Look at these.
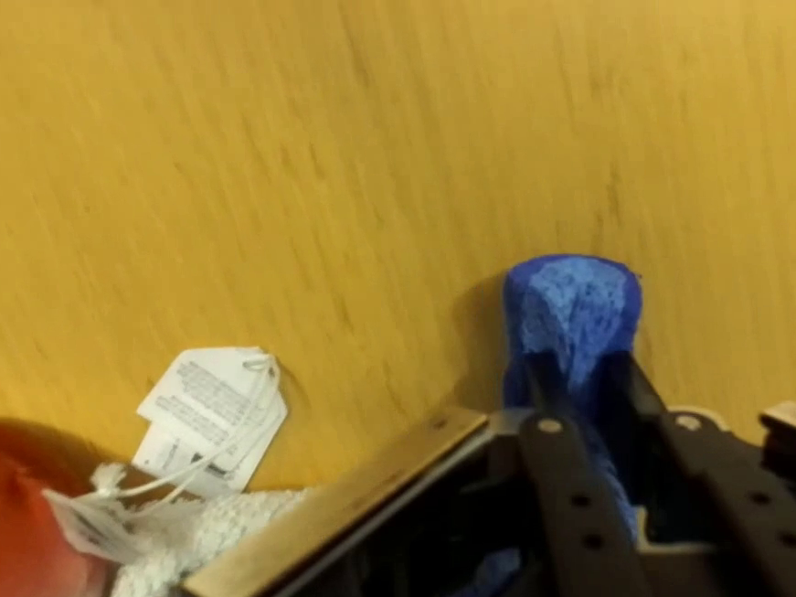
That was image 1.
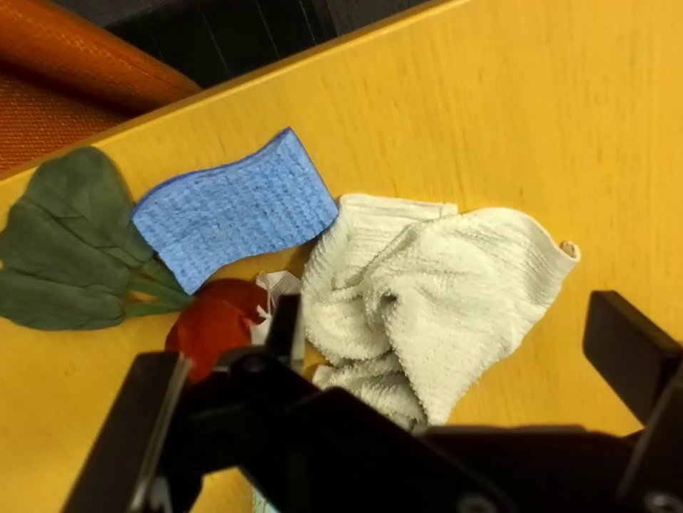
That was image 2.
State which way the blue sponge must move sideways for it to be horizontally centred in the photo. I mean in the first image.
Left
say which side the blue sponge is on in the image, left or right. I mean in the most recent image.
Left
